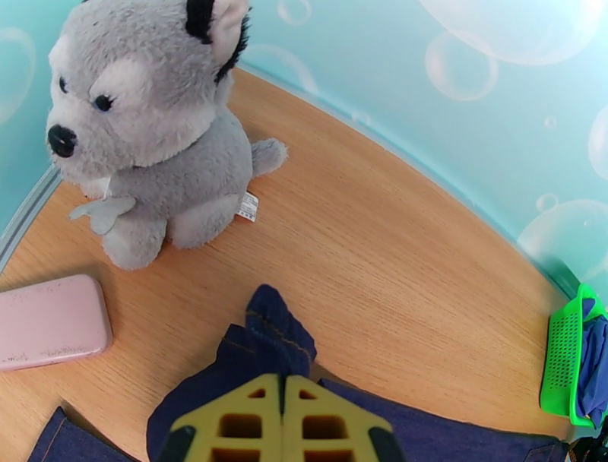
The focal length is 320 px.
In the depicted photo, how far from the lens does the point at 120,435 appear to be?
0.201 meters

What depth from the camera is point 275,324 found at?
27.8cm

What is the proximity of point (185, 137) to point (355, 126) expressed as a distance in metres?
0.326

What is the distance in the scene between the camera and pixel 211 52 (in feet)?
0.416

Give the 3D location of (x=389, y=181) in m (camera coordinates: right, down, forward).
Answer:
(0.137, -0.070, 0.403)

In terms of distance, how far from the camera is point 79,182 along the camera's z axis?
0.481 feet

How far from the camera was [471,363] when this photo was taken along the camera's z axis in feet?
1.094

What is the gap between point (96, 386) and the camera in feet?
0.696

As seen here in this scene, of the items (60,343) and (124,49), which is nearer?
(124,49)

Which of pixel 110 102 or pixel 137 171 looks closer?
pixel 110 102

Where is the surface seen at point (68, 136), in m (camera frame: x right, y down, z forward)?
(-0.104, -0.047, 0.119)

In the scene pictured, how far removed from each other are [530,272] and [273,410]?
594 millimetres

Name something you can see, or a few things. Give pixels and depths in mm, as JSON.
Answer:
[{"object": "flat pink case", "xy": [50, 323], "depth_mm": 195}, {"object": "grey plush husky", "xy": [144, 128], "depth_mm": 138}]

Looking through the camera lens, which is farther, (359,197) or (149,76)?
(359,197)

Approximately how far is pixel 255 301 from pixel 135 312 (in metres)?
0.110

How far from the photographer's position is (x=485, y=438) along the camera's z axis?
291 mm

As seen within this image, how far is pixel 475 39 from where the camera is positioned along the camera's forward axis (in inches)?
10.69

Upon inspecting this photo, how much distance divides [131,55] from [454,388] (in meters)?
0.433
